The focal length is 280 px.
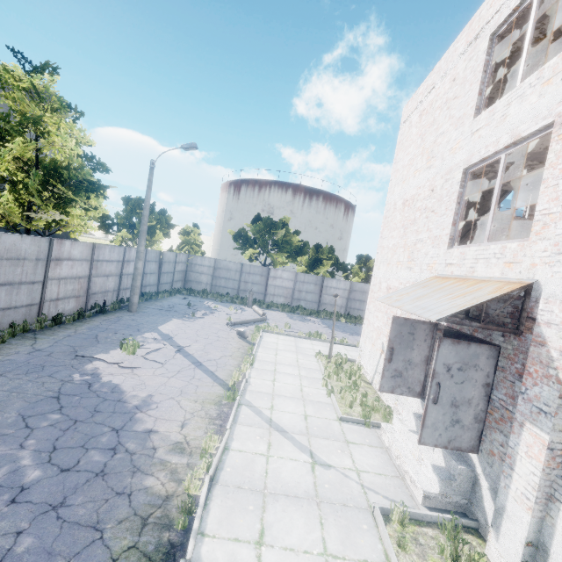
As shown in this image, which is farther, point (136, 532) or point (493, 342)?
point (493, 342)

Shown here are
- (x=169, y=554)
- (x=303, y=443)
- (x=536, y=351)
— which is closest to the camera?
(x=169, y=554)

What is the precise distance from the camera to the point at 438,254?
8125mm

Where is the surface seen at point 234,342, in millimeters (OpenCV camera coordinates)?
(-2334, 3090, 14227)

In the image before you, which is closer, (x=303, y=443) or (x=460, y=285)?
(x=460, y=285)

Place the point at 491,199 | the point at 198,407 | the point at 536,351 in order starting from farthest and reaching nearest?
the point at 491,199 → the point at 198,407 → the point at 536,351

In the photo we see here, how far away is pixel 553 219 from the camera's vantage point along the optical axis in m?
4.74

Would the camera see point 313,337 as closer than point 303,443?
No

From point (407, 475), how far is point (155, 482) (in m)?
5.22

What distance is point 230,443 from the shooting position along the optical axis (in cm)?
645

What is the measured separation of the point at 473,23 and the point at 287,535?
13.5 meters

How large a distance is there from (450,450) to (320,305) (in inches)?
939

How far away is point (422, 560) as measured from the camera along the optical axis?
4.44 metres

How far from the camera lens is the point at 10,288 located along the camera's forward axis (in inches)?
416

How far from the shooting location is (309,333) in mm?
17703

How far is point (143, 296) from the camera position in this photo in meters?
20.9

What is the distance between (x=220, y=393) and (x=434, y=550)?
605cm

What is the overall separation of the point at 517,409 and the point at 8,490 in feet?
27.2

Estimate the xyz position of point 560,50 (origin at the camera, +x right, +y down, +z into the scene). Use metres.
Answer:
(7.81, -6.44, 7.85)

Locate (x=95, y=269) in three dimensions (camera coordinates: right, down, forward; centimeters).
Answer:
(-1008, -64, 1526)

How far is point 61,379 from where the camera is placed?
7.97 meters

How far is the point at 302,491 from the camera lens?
5.42 metres

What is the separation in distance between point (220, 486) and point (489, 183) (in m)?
11.2
